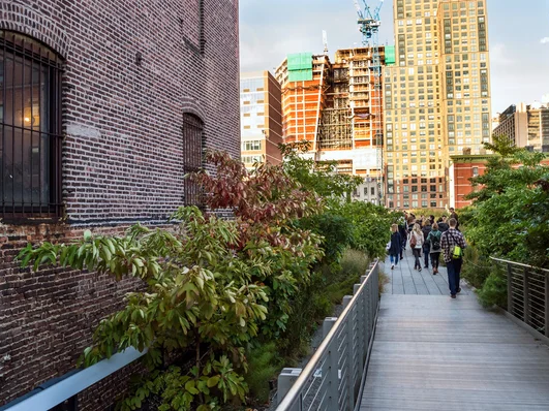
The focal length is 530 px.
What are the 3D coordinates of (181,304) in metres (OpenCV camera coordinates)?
(-0.92, 0.97, 5.17)

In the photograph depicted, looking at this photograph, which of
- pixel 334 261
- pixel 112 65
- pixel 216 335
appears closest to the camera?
pixel 216 335

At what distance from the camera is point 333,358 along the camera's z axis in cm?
408

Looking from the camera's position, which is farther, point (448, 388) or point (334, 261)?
point (334, 261)

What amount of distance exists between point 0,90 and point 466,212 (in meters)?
29.6

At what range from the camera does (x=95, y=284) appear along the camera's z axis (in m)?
7.54

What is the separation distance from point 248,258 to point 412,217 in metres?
29.6

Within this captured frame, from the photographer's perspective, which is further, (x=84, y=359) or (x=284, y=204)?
(x=284, y=204)

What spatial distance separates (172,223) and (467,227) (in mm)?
16500

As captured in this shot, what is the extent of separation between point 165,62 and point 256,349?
18.9 feet

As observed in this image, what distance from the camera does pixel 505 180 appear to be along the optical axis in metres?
17.2

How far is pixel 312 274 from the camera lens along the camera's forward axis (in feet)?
38.4

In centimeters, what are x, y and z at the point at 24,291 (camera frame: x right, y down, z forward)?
(-291, 100, 607)

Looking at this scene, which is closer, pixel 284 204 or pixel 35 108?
pixel 35 108

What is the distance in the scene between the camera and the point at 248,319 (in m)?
5.64

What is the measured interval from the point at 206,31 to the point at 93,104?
547 cm

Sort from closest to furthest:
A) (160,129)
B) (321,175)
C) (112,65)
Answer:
(112,65), (160,129), (321,175)

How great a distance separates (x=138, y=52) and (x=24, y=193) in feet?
12.0

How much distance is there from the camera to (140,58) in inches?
358

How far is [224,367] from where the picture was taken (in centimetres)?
617

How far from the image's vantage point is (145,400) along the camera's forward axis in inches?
275

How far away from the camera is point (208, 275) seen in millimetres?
4919

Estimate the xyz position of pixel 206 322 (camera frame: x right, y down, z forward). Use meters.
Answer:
(-0.77, 1.32, 5.89)
